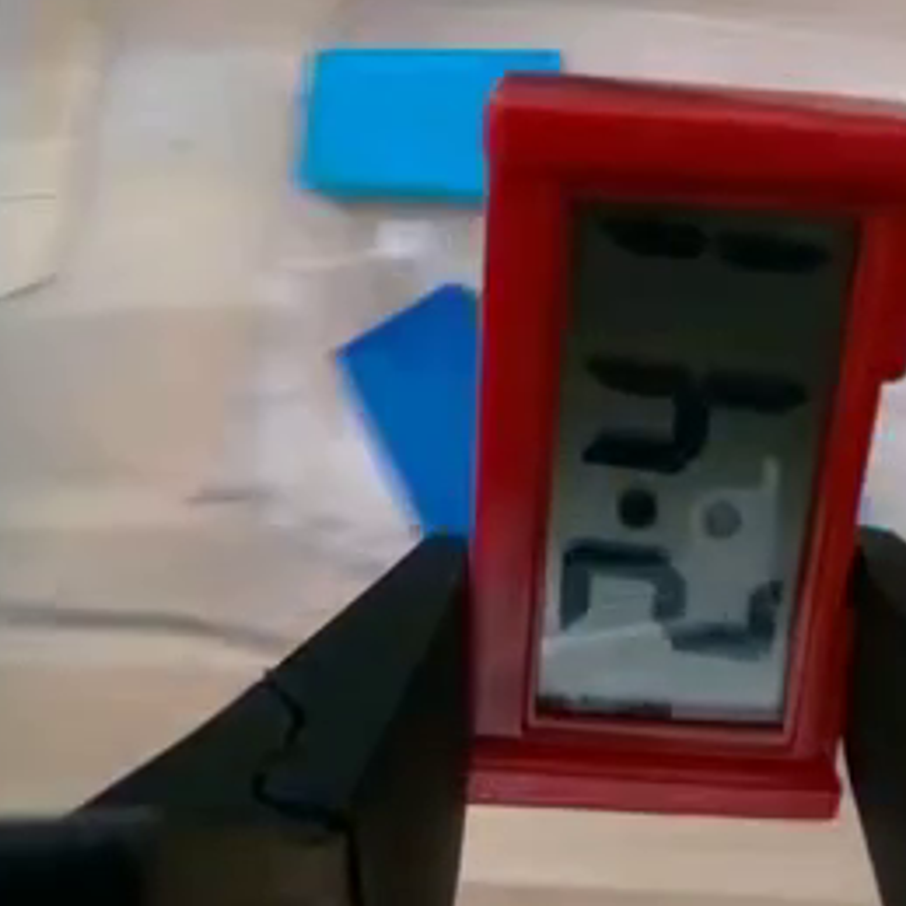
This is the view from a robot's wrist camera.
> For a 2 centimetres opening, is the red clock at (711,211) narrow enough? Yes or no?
No.
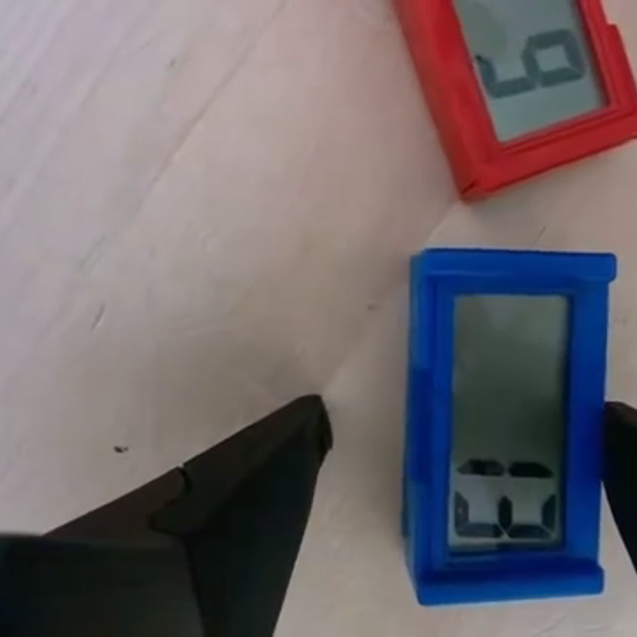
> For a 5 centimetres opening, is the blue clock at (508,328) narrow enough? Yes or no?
Yes.
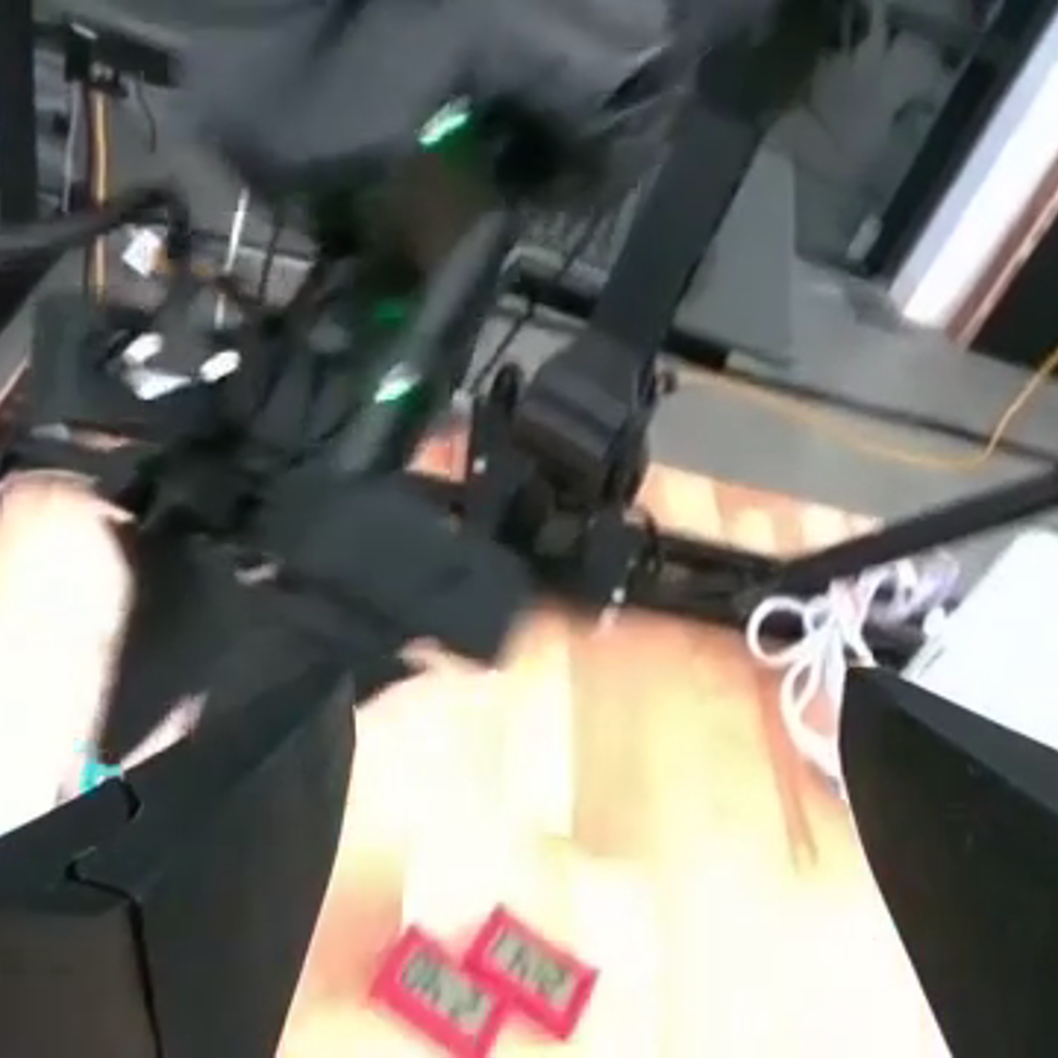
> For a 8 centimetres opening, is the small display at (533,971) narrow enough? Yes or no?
Yes.
